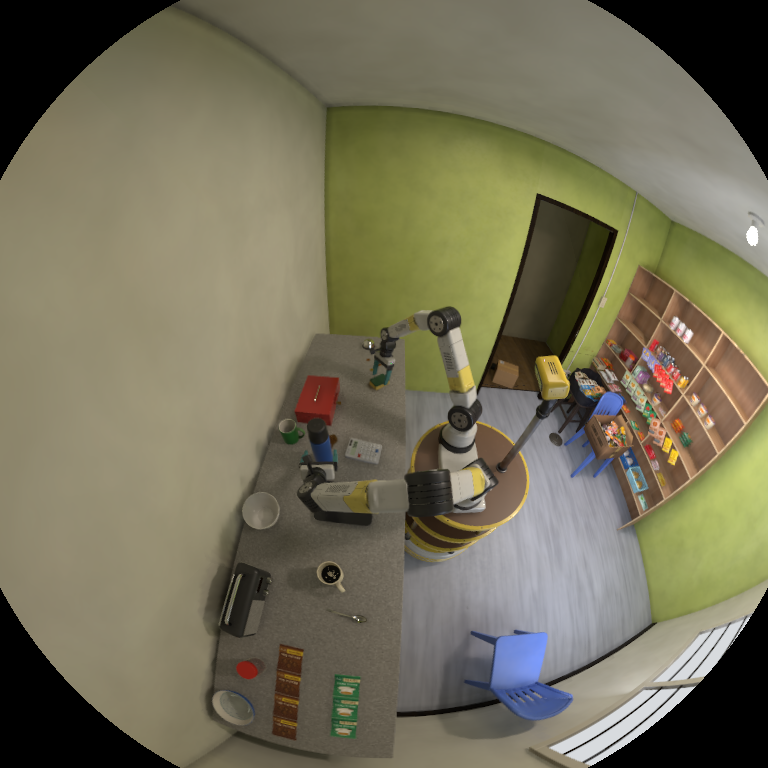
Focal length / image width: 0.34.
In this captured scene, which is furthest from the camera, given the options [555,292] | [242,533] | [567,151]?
[555,292]

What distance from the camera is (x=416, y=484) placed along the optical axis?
1.654ft

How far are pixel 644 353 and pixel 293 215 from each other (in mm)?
2859

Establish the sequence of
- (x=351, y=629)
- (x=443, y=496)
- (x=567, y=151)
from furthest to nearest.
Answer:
1. (x=567, y=151)
2. (x=351, y=629)
3. (x=443, y=496)

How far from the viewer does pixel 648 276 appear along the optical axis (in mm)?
1468

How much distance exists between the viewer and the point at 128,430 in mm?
347

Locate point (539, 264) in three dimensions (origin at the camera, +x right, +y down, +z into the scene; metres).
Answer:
(2.110, -1.622, 2.866)

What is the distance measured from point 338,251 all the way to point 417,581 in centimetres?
239.9

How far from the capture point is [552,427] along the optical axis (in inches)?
95.21

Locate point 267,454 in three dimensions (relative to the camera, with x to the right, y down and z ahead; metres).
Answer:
(-0.519, 0.314, 1.060)

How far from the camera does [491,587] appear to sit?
4.365ft

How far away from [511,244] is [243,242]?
5.863ft

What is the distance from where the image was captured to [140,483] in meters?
0.365

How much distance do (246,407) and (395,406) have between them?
717 millimetres

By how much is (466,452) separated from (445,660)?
145.0cm

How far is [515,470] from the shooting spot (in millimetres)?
1078

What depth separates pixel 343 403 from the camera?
4.308 ft

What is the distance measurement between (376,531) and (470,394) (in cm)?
63.3

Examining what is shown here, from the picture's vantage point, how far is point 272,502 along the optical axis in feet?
2.865

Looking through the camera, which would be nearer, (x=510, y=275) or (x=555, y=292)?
(x=510, y=275)

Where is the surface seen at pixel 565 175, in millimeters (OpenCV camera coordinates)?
(1322, -1519, 1143)

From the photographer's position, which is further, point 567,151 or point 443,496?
point 567,151

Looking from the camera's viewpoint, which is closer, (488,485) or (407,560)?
(488,485)
